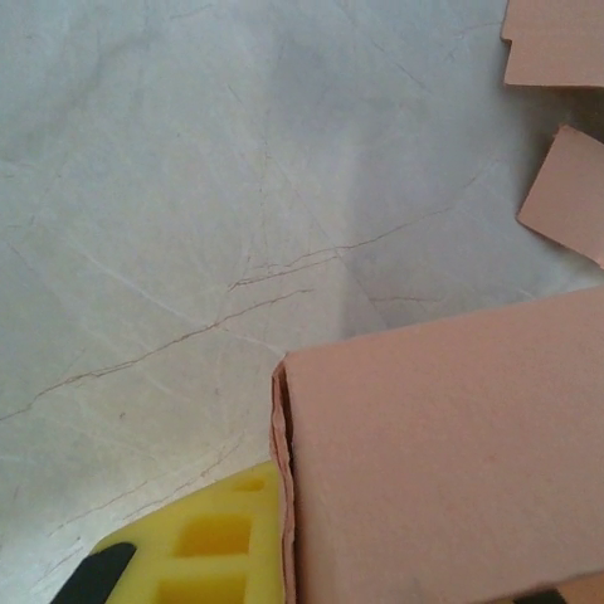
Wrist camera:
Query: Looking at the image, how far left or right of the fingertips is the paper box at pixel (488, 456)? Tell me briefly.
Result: Around 2.1 cm right.
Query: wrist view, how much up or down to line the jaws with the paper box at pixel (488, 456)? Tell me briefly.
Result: 3.1 cm up in the wrist view.
